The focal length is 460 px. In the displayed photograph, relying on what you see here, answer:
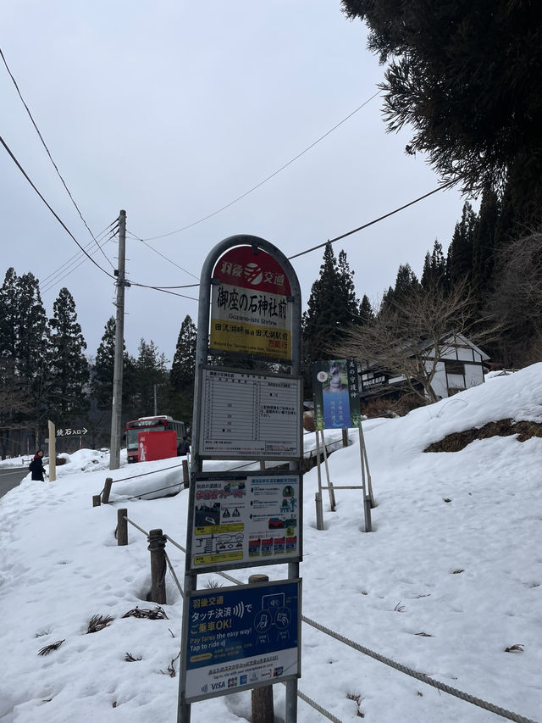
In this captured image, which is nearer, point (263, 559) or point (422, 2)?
point (263, 559)

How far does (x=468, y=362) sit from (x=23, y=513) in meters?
34.1

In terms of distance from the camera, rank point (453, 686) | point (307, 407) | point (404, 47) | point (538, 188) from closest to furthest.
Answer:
point (453, 686), point (538, 188), point (404, 47), point (307, 407)

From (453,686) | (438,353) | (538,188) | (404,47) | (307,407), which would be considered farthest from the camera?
(307,407)

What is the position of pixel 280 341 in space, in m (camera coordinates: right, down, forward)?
(0.06, -0.12, 2.79)

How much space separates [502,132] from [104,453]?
3057 cm

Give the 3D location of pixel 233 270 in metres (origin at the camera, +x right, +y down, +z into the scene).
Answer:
(-0.22, -0.54, 2.70)

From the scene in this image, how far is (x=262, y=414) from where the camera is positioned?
2559mm

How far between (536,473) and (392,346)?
16.1 metres

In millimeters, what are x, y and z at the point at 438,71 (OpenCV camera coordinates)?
(1688, -2923, 4602)

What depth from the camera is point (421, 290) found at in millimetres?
29031

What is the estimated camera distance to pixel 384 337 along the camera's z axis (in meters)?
23.4

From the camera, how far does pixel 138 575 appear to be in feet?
18.6

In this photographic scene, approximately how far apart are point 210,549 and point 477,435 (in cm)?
963

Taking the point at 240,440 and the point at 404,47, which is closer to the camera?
the point at 240,440

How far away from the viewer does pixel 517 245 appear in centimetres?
1072

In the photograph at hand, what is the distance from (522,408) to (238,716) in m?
9.44

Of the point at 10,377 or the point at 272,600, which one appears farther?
the point at 10,377

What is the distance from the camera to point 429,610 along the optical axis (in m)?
4.61

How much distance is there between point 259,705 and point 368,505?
16.3ft

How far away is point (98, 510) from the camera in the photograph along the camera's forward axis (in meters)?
9.42

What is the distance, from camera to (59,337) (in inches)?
1773

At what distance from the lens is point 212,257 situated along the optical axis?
8.57ft
